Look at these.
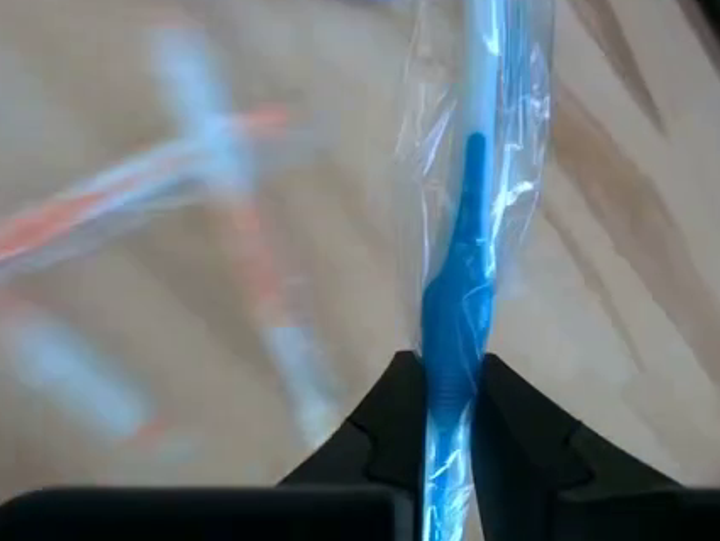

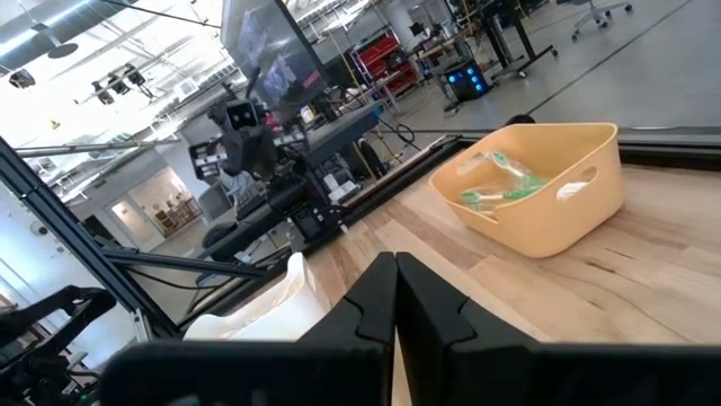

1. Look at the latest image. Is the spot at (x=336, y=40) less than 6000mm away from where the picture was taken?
Yes
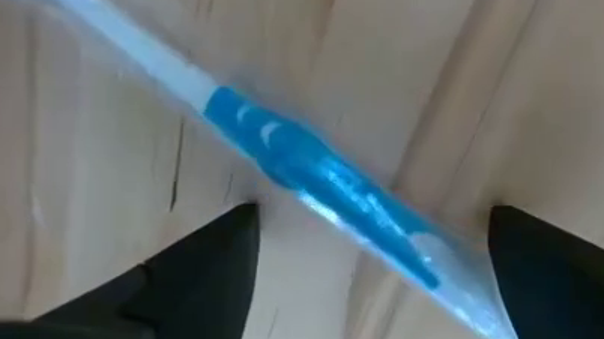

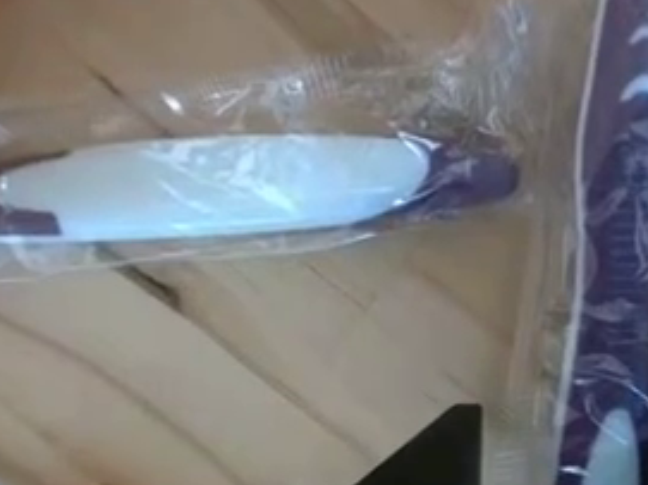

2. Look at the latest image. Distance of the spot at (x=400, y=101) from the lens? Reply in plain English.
Roughly 101mm from the viewpoint.
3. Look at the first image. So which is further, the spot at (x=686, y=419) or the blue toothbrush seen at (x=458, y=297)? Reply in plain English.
The spot at (x=686, y=419), by depth.
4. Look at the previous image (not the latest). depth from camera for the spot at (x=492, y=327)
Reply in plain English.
123mm.
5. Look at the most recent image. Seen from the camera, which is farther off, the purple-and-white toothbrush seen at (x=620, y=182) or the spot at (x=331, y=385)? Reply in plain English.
The spot at (x=331, y=385) is the farther one.
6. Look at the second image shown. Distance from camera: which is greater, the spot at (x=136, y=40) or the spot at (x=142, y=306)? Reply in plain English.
The spot at (x=136, y=40) is further.
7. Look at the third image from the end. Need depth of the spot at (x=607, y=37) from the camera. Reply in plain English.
About 3478mm from the camera.
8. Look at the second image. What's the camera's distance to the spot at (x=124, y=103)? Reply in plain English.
About 4011mm.
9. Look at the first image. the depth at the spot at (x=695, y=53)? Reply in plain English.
I'd estimate 233mm.
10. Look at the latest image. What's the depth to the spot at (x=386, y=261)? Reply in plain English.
Approximately 106mm.
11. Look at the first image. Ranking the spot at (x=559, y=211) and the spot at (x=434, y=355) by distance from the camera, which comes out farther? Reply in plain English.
My answer is the spot at (x=559, y=211).
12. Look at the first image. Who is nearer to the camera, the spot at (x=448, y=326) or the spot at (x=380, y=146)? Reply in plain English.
The closer one is the spot at (x=448, y=326).
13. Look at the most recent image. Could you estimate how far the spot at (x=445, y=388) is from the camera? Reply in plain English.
Depth: 107mm.
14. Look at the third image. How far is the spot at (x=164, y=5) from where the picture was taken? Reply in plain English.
I'd estimate 88mm.
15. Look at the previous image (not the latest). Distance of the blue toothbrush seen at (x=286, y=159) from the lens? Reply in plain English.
102mm, roughly.
